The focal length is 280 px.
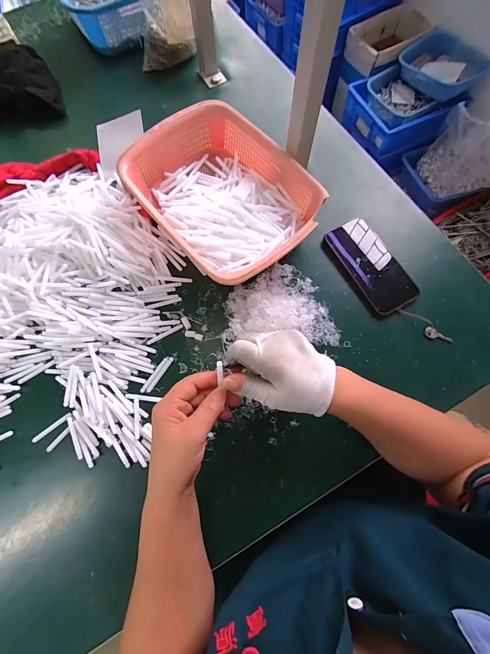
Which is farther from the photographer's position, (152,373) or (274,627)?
(152,373)

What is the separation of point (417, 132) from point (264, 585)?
1.39 metres

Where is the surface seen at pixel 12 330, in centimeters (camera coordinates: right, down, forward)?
(-34.9, 0.6, 41.9)

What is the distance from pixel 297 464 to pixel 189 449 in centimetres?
17.0

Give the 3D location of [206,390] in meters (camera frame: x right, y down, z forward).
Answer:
(-0.044, 0.073, 0.319)

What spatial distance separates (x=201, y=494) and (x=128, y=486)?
9.7 cm

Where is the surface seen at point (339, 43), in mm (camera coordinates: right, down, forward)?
(383, -1142, 1127)

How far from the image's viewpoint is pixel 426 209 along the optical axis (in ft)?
3.69

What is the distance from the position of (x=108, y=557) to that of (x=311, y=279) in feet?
1.52

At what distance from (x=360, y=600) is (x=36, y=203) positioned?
657 mm

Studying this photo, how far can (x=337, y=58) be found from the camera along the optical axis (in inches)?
45.91

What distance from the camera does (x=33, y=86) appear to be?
525 mm

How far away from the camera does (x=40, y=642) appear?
0.32 meters

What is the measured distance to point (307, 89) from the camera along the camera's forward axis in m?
0.35

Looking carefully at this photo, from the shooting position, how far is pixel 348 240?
441mm

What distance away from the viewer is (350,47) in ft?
3.58

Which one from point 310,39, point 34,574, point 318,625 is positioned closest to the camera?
point 318,625

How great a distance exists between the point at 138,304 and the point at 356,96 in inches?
48.10

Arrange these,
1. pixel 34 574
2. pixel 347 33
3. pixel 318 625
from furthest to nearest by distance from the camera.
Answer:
pixel 347 33 → pixel 34 574 → pixel 318 625

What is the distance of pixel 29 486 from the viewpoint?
373 mm

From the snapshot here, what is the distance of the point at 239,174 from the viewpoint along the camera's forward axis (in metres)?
0.48

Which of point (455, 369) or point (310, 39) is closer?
point (310, 39)

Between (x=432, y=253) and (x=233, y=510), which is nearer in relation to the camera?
(x=233, y=510)
